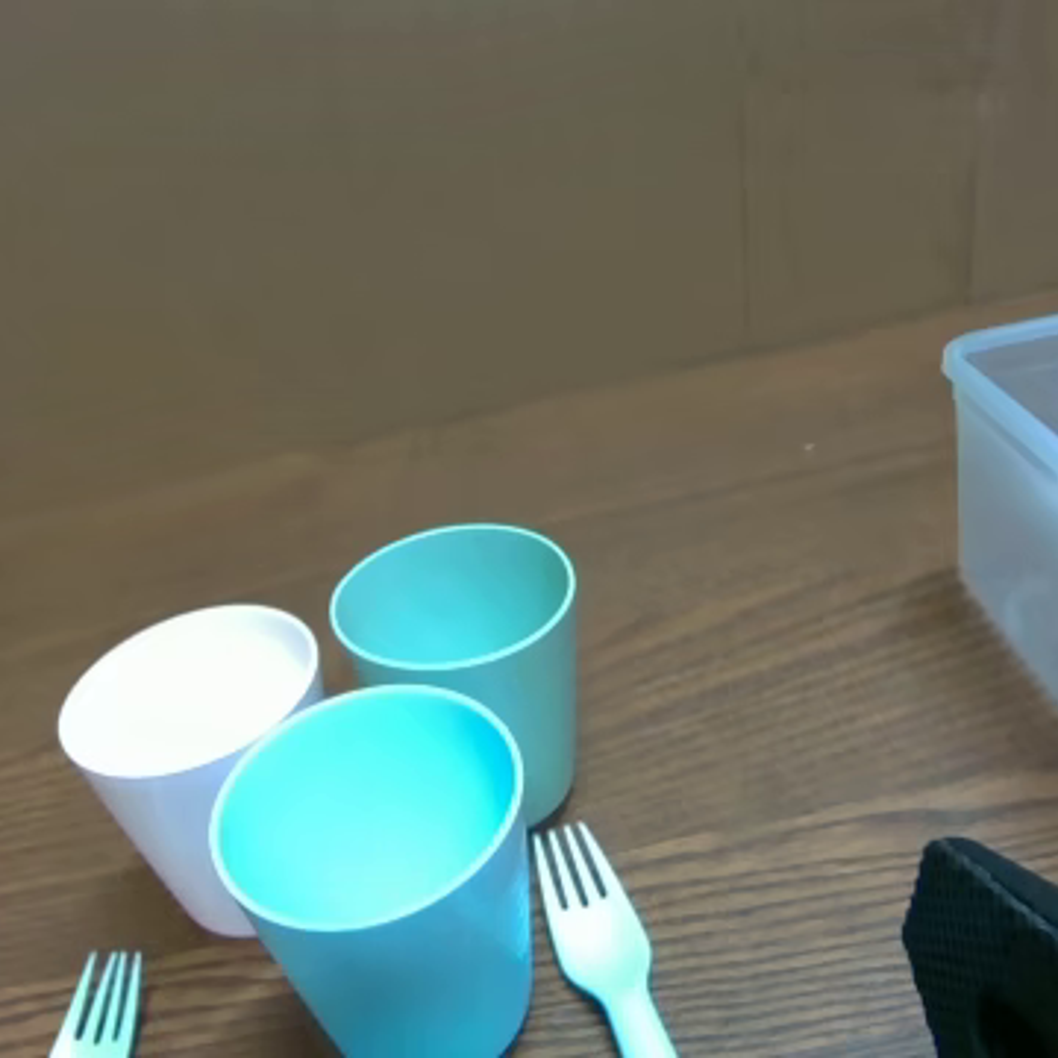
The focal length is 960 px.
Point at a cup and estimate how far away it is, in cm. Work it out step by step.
Pixel: (183, 695)
Edge pixels: (145, 860), (219, 606)
Size in pixels = sqrt((219 - 145)**2 + (860 - 606)**2) = 265 px
Physical size ~ 7.8 cm
Distance = focal length * physical size / size in pixels = 960 * 7.8 / 265 = 28.3 cm
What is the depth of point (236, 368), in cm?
58.3
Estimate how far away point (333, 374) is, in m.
0.592
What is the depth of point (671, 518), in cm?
46.4
